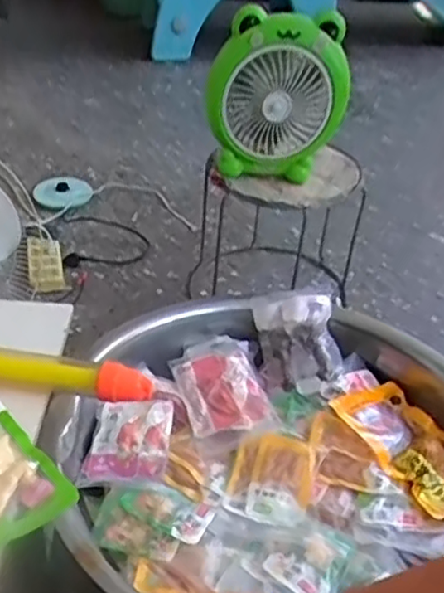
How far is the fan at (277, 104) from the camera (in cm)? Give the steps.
Opposite edges: (258, 4), (258, 177)
True size ≈ 30.0 cm
Size in the image = 177 − 4 = 173 px
Focal length ≈ 650 px
Distance = focal length × true size ÷ size in the image = 650 × 30.0 ÷ 173 = 112.7 cm
